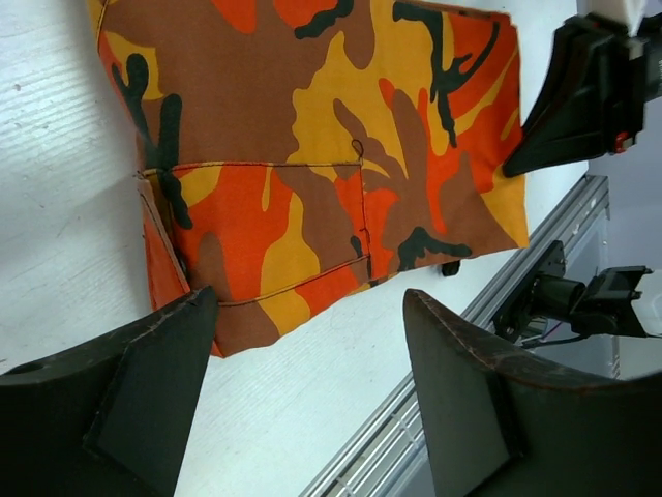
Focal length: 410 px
Is it the spot at pixel (531,451) or the stitched pocket located at (269,228) that's closer to the camera?
a. the spot at pixel (531,451)
b. the stitched pocket located at (269,228)

a

Does the spot at pixel (393,430) appear closer to the camera than the spot at pixel (362,208) in this picture?
a. Yes
b. No

b

Looking at this photo, is the spot at pixel (347,271) or the spot at pixel (21,345) farther from where the picture was taken?
a. the spot at pixel (347,271)
b. the spot at pixel (21,345)

a

depth of the spot at pixel (512,231)
a. 0.408 meters
b. 0.977 meters
c. 0.631 meters
d. 0.263 meters

a

Find the depth of the spot at pixel (183,122).
a. 0.104 meters
b. 0.197 meters
c. 0.055 meters
d. 0.029 meters

b

how far is the spot at pixel (21,345) from the stitched pocket located at (269,228) in real life
a. 0.073 meters
b. 0.150 meters

b

